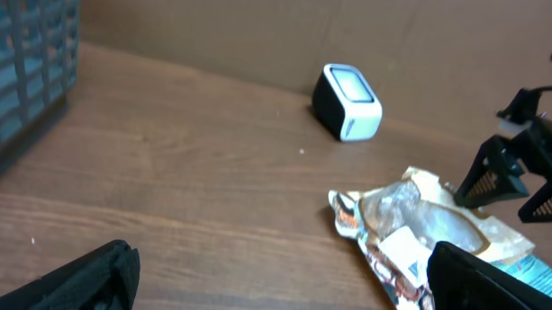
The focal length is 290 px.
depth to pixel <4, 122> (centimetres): 23
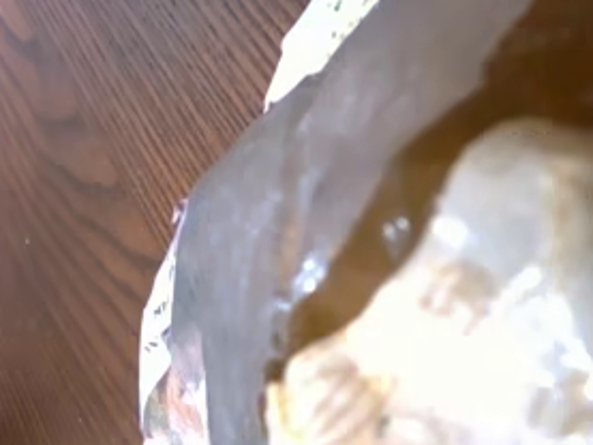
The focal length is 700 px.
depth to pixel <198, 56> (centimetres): 18
